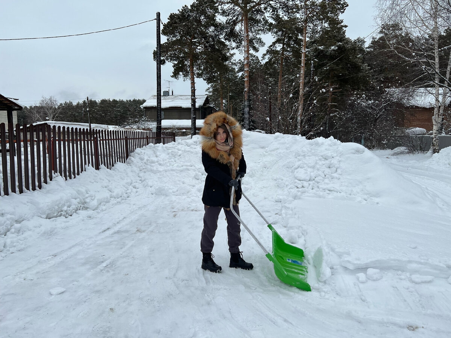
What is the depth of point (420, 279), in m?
2.533
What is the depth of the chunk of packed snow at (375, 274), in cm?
263.9
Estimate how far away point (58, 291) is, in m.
2.537
